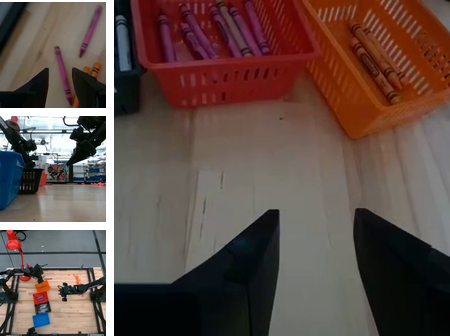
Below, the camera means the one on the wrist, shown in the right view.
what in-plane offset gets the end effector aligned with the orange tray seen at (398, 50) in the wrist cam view right 3.7 in and up 2.4 in
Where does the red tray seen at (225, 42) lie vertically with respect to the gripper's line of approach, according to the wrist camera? up 2.7 in
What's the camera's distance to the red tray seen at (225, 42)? 10.3 in
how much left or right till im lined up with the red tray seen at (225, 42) left 2.6 in
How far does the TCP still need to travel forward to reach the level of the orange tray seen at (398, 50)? 8.5 in
